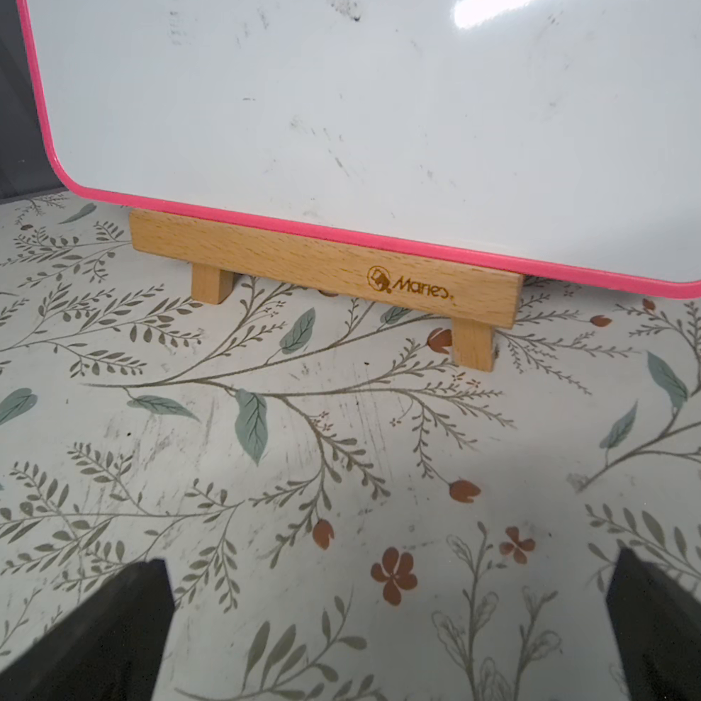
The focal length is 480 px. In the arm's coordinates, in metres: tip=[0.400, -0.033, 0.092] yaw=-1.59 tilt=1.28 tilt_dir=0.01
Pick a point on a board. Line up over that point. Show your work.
Board: at (522, 86)
Spot straight below the gripper: (418, 691)
Offset right in the picture ≈ 0.050 m
Offset up in the picture ≈ 0.155 m
Picture right, in the arm's axes = (cos(yaw), sin(yaw)) = (cos(-1.59), sin(-1.59)) = (-0.019, -1.000)
Picture up, in the arm's axes = (-sin(yaw), cos(yaw)) = (1.000, -0.019)
Move = offset right · picture right + offset up · picture up = 0.050 · (-0.019, -1.000) + 0.155 · (1.000, -0.019) = (0.154, -0.053) m
New position = tip + move = (0.400, -0.033) + (0.154, -0.053) = (0.554, -0.086) m
Length of the move = √(0.154² + (-0.053)²) = 0.163 m
Lined up before moving (within 0.02 m)? 0.163 ≥ 0.02, so no
